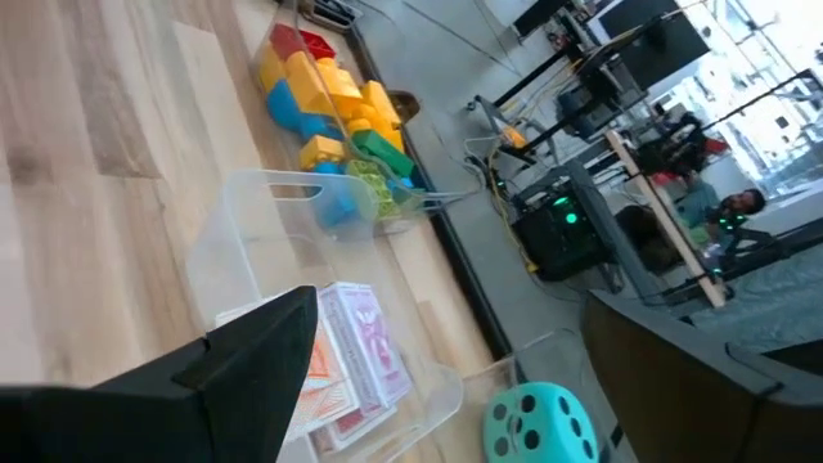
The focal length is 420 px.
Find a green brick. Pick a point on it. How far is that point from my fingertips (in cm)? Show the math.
Where the fingertips would meet: pixel (452, 304), depth ≈ 10.9 cm
Green brick: pixel (367, 139), depth ≈ 41.0 cm
Forward = object depth - fingertip depth = 41.0 - 10.9 = 30.1 cm
Right of the fingertips ≈ -5.4 cm
Down from the fingertips ≈ -11.0 cm
Straight-line distance = √(forward² + right² + down²) = √(30.1² + (-5.4)² + (-11.0)²) = 32.5 cm
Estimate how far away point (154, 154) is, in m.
0.318
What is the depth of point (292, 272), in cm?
35.8
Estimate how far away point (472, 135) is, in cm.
334.0
